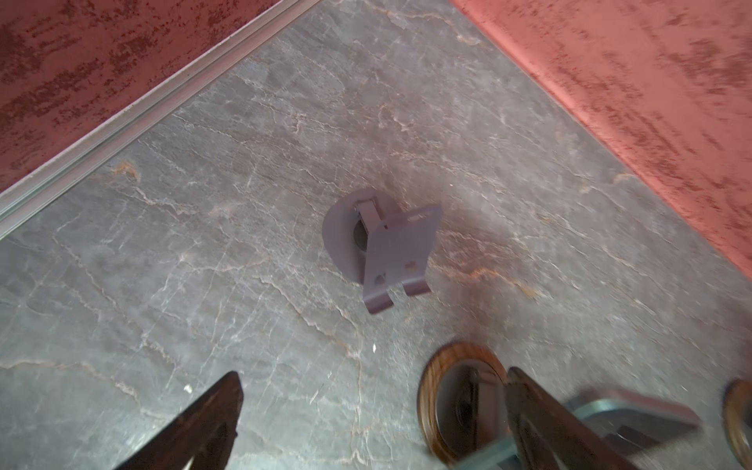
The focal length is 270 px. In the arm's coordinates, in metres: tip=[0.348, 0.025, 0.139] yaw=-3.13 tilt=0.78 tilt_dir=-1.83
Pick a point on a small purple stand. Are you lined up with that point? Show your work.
Small purple stand: pixel (382, 248)
Where the gripper would land if lowered vertically: (328, 346)
Error right in the image ≈ 0.027 m
Error up in the image ≈ 0.065 m
Image right, in the arm's axes = (cos(yaw), sin(yaw)) = (cos(-3.13), sin(-3.13)) = (-1.000, -0.012)
Image up, in the arm's axes = (-sin(yaw), cos(yaw)) = (0.012, -1.000)
Move = error right × image right + error up × image up = 0.027 × (-1.000, -0.012) + 0.065 × (0.012, -1.000) = (-0.026, -0.065) m
Target = tip + move = (0.348, 0.025) + (-0.026, -0.065) = (0.322, -0.040) m
Length of the move = √((-0.026)² + (-0.065)²) = 0.070 m
Lined up (within 0.02 m)? 0.070 ≥ 0.02, so no
